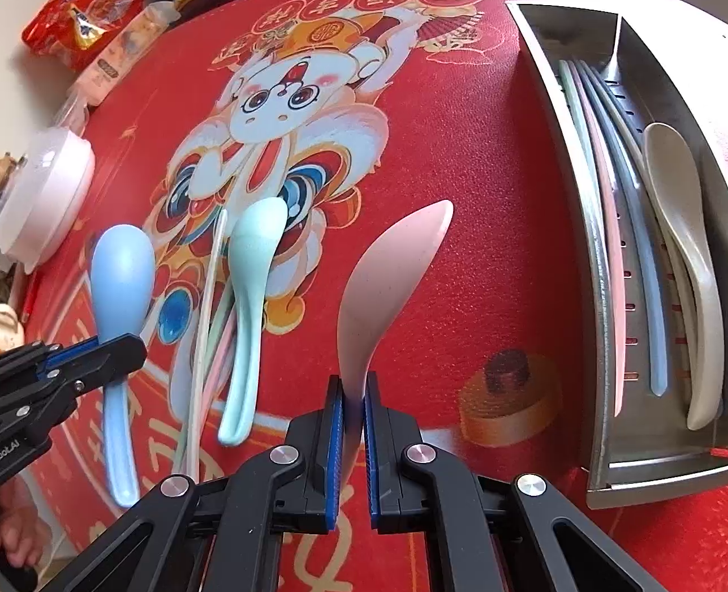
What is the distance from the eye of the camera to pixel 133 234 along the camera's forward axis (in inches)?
5.83

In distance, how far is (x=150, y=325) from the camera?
222 mm

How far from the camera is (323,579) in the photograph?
133mm

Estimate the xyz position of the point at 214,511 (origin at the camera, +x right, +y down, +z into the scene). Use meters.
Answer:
(-0.034, 0.049, 0.064)

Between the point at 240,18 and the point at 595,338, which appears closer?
the point at 595,338

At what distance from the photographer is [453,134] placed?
18.8 cm

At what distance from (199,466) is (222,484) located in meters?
0.13

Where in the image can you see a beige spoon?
(680,223)

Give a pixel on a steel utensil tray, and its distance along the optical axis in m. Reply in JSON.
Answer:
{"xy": [601, 279], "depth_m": 0.101}

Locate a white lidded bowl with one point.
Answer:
(41, 194)

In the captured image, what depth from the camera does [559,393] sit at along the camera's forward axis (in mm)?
131

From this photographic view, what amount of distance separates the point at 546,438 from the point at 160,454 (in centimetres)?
22.6

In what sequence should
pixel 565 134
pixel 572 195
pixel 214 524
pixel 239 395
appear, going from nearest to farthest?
pixel 214 524 < pixel 565 134 < pixel 572 195 < pixel 239 395

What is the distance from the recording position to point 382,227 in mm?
183

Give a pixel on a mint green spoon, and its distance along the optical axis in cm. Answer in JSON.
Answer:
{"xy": [250, 279], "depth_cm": 18.3}

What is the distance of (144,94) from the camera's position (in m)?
0.39

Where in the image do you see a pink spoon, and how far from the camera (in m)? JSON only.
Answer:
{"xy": [386, 279], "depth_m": 0.092}

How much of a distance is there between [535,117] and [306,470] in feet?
0.70

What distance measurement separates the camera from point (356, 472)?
14.8 cm

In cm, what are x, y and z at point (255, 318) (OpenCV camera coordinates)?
(-5.8, 1.2, 18.3)

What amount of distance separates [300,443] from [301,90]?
26.5 centimetres

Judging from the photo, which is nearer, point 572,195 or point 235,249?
point 572,195
